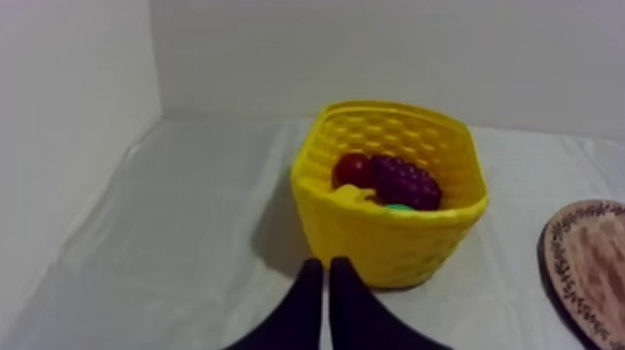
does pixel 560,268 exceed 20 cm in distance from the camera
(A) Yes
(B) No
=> (A)
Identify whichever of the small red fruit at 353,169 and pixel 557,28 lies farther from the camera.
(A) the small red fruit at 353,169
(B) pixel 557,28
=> (B)
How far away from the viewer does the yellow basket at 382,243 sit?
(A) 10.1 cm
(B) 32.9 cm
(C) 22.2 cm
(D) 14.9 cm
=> (B)
